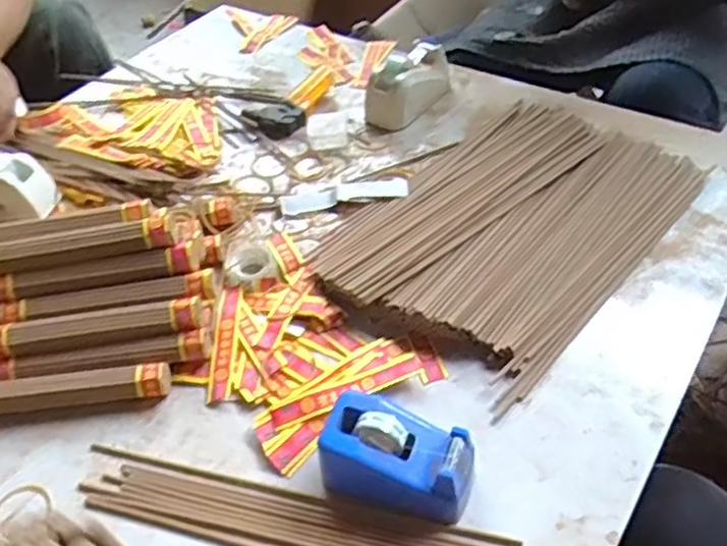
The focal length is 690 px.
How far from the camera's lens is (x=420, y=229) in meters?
0.615

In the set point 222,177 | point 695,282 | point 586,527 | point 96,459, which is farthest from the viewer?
point 222,177

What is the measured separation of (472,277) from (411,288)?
0.052 meters

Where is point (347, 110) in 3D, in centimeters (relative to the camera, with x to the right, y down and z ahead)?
(-1.9, -19.0, 80.5)

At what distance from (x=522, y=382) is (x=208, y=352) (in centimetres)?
25.0

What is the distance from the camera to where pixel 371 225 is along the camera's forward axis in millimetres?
650

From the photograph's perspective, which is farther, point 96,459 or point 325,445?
point 96,459

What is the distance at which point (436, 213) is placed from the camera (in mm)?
632

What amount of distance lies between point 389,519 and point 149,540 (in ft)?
0.531

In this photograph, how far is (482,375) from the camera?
0.530 metres

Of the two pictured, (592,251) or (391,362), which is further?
(592,251)

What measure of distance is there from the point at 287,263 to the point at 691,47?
0.580m

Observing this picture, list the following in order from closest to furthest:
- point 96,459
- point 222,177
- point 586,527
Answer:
point 586,527, point 96,459, point 222,177

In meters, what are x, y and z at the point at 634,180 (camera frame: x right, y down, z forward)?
(0.261, -0.089, 0.660)

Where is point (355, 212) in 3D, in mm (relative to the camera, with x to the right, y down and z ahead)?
(-8, -60, 678)

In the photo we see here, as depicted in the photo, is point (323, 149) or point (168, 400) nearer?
point (168, 400)

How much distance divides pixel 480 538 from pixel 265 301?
26.6 centimetres

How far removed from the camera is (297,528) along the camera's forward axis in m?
0.455

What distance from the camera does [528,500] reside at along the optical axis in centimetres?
45.9

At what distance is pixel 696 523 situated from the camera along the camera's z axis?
1.506 ft

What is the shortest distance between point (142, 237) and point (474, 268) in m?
0.276

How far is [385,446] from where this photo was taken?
1.472 ft

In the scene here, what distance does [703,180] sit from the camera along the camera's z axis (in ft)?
2.200
